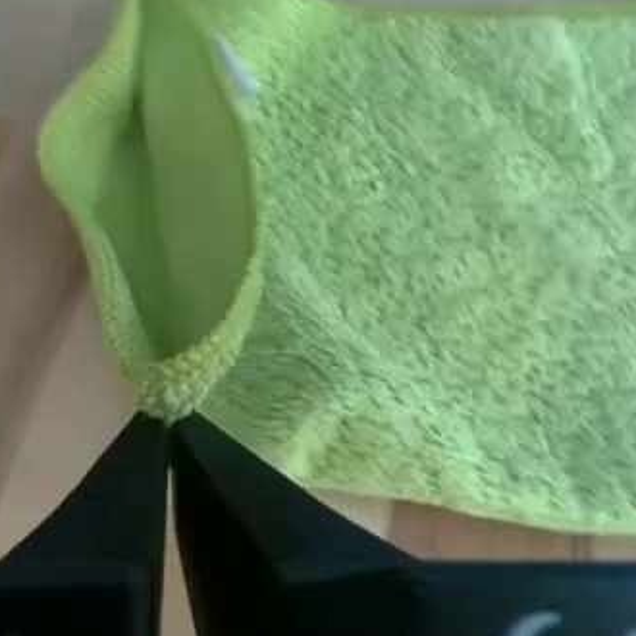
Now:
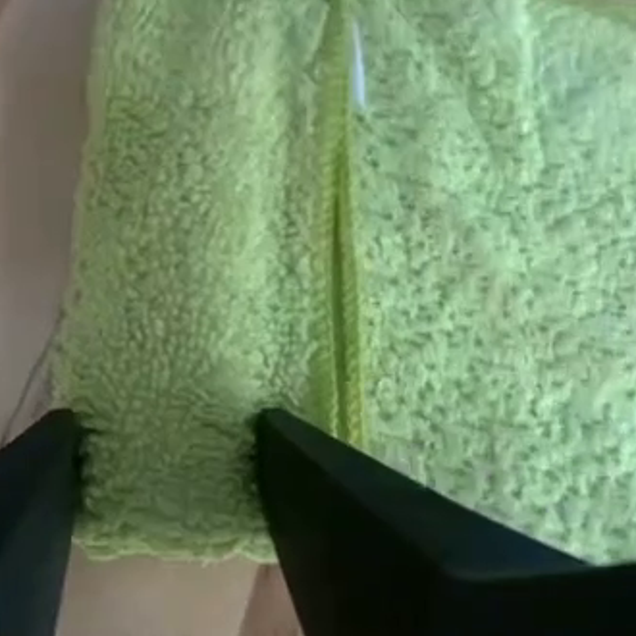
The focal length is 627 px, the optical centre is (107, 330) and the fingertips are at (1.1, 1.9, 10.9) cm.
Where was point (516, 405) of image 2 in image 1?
[622, 373]
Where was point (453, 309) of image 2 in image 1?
[545, 303]
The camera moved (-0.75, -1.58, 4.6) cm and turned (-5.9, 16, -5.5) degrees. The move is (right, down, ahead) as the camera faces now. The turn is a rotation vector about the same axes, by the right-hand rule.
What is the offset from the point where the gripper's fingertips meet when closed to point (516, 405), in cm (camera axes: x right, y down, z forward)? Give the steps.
Match in image 1: (622, 373)
Lens distortion: small
Corrected for the turn = (622, 373) rotated by (5.9, -16, 5.5) degrees = (375, 340)
Disparity in x = 375 - 516 = -141 px
Pixels from centre = 375 - 107 = 268 px
Depth = (focal length · move right - pixels from centre · move ahead) / disparity = (627 · (-0.75) - 268 · 4.6) / (-141) = (-470.25 - 1232.8) / (-141) = -1703.05 / (-141) = 12.1 cm
Right of the camera = (x - centre x) · depth / focal length = (516 - 107) · 12.1 / 627 = 7.9 cm
Down from the camera = (y - centre y) · depth / focal length = (405 - 330) · 12.1 / 627 = 1.4 cm
Offset = (right, down, depth) - fingertips = (7.9, 1.4, 12.1) - (1.1, 1.9, 10.9) = (6.8, -0.5, 1.2) cm
Between the fingers? no
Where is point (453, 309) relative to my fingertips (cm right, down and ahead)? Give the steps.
Match in image 1: (545, 303)
Lens distortion: small
Corrected for the turn = (545, 303) rotated by (5.9, -16, 5.5) degrees = (327, 275)
Disparity in x = 327 - 453 = -126 px
Pixels from centre = 327 - 107 = 220 px
Depth = (focal length · move right - pixels from centre · move ahead) / disparity = (627 · (-0.75) - 220 · 4.6) / (-126) = (-470.25 - 1012) / (-126) = -1482.25 / (-126) = 11.8 cm
Right of the camera = (x - centre x) · depth / focal length = (453 - 107) · 11.8 / 627 = 6.5 cm
Down from the camera = (y - centre y) · depth / focal length = (309 - 330) · 11.8 / 627 = -0.4 cm
Offset = (right, down, depth) - fingertips = (6.5, -0.4, 11.8) - (1.1, 1.9, 10.9) = (5.4, -2.3, 0.9) cm
Between the fingers? no
